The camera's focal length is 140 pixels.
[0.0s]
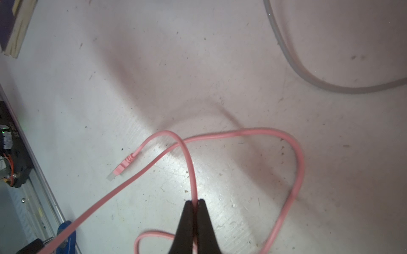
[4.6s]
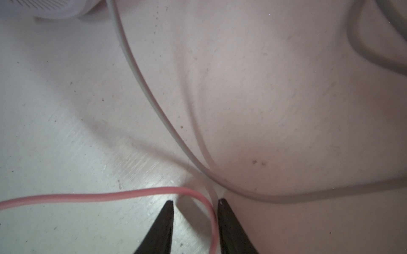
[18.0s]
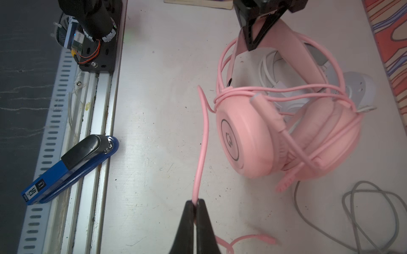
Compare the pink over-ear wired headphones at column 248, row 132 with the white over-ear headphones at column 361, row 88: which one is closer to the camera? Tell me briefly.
The nearer one is the pink over-ear wired headphones.
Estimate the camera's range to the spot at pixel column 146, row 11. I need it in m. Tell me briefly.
About 0.373m from the camera.
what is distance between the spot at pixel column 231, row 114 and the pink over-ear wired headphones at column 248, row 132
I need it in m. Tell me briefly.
0.025m or so.
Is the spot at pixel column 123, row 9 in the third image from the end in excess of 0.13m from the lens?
Yes.
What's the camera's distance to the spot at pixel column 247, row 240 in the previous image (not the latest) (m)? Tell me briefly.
0.062m.
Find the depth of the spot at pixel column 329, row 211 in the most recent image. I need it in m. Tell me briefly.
I'd estimate 0.299m.
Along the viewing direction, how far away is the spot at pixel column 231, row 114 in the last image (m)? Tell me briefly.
I'd say 0.151m.
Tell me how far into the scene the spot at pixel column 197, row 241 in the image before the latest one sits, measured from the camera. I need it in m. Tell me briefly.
About 0.100m from the camera.
